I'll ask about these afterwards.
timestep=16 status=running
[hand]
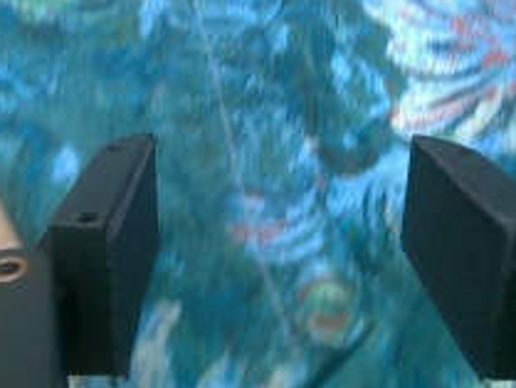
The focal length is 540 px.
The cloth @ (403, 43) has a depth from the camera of 6.7 inches.
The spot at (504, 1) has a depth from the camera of 7.3 inches.
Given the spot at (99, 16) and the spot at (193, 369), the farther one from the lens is the spot at (99, 16).
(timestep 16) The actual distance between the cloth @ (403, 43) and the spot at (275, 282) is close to 3.5 inches.
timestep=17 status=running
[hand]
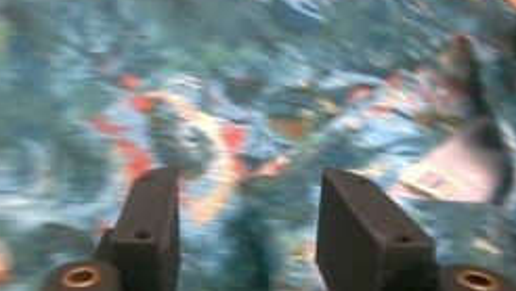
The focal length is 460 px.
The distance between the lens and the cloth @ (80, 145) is 5.9 inches.
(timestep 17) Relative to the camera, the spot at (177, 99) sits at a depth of 7.1 inches.
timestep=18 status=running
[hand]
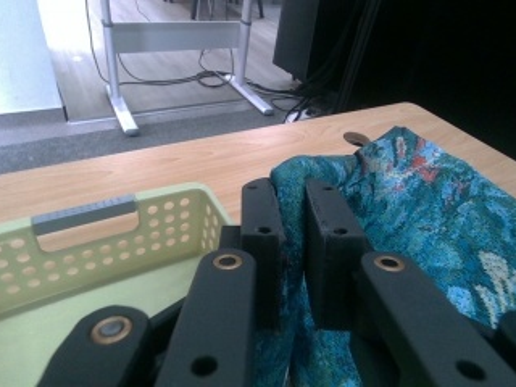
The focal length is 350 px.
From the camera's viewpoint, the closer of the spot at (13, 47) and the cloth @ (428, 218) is the cloth @ (428, 218).
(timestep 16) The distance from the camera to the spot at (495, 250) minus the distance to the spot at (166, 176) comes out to -2.4 inches.
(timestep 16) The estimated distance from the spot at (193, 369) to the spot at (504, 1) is 6.3 inches.
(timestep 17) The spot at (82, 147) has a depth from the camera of 5.9 inches.
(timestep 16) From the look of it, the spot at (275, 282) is 5.1 inches from the camera.
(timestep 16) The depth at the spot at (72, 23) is 6.0 inches.
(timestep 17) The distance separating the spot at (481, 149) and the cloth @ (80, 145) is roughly 6.2 inches.
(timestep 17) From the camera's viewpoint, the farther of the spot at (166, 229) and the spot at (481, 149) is the spot at (481, 149).
